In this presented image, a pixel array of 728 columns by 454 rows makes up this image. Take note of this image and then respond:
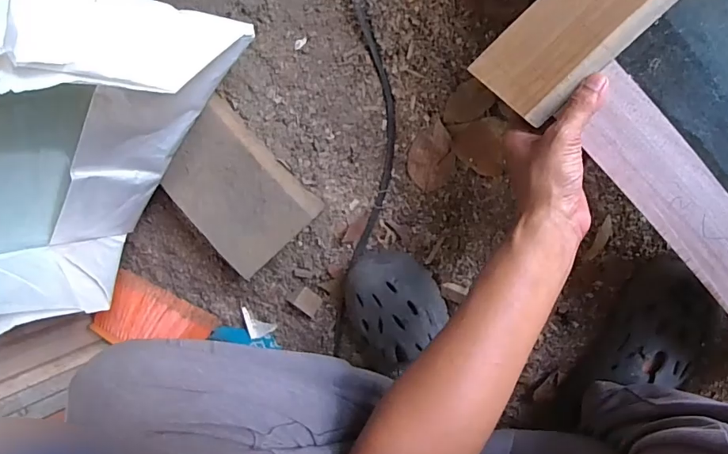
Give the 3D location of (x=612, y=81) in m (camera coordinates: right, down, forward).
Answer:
(0.192, -0.116, 0.335)

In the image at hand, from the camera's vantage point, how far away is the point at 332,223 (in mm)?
587

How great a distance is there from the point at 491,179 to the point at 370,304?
19.9cm

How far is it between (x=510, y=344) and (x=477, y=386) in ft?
0.128

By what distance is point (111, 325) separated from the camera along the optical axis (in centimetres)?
72.5

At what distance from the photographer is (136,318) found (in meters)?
0.732

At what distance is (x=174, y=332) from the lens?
72.3 cm

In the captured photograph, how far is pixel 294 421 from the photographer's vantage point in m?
0.354

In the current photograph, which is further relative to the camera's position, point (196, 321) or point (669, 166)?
point (196, 321)

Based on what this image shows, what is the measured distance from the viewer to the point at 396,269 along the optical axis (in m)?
0.539

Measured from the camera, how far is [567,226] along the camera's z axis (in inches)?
13.42

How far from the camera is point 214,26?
419 millimetres

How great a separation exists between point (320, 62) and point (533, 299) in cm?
35.9

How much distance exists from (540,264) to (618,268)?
0.206 m

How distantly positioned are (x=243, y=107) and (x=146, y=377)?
1.139ft

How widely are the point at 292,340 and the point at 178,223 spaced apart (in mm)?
238

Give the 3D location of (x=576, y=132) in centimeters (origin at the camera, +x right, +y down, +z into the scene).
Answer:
(15.8, -7.1, 33.6)

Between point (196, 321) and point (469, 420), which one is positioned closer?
point (469, 420)

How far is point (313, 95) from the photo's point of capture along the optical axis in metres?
0.547

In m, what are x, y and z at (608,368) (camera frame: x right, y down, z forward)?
(0.255, 0.161, 0.465)
